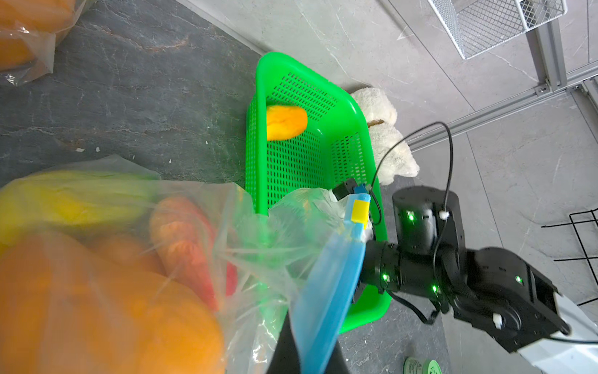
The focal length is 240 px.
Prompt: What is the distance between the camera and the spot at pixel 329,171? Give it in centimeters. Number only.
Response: 52.7

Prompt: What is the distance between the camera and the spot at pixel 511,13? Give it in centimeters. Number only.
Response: 35.4

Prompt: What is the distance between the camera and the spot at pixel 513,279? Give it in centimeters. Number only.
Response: 22.8

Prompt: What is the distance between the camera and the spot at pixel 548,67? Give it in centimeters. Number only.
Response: 54.0

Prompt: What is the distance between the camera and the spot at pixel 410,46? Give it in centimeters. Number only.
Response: 51.1

